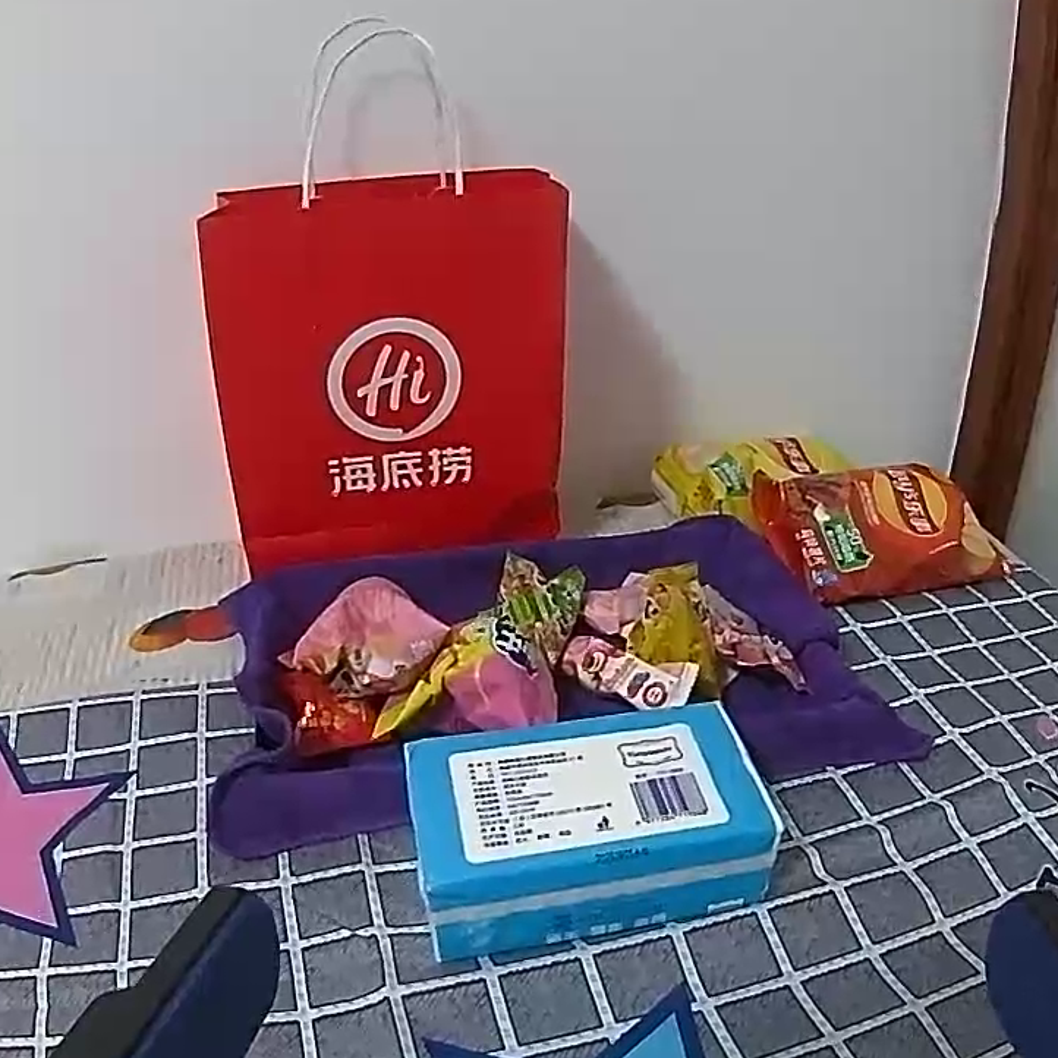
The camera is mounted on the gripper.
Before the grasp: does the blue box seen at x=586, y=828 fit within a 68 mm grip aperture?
no
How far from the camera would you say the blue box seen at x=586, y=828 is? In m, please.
Approximately 0.375 m.
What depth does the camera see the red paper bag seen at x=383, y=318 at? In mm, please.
I'd estimate 509 mm.
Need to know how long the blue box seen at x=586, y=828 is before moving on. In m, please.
0.157 m or so.
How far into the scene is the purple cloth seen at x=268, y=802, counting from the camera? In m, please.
I'd say 0.410 m.
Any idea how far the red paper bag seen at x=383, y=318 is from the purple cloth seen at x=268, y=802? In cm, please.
It comes to 29.4 cm.
